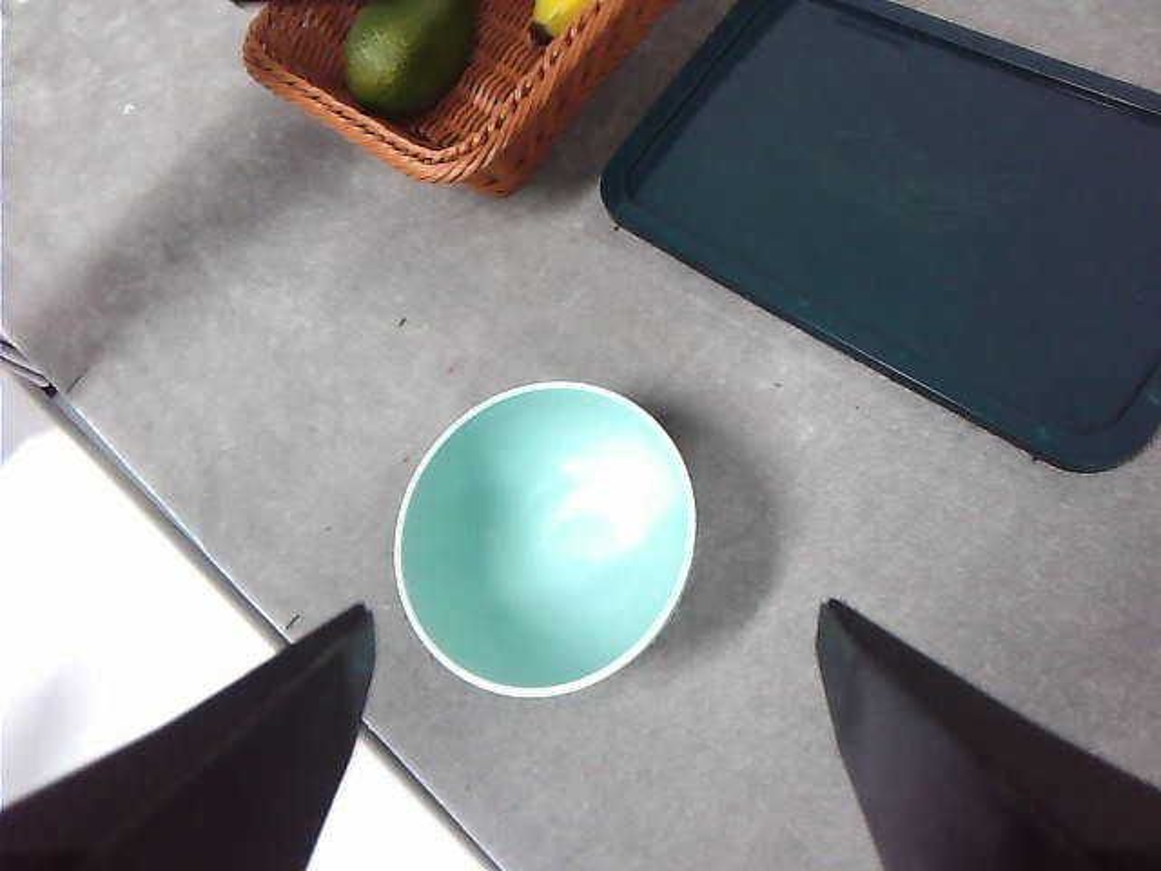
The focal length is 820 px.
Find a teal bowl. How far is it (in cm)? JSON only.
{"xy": [546, 538], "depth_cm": 36.2}
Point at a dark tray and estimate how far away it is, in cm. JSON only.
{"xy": [907, 202], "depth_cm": 36.9}
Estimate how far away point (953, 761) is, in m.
0.084
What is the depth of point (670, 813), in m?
0.313
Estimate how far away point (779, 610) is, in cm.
32.8
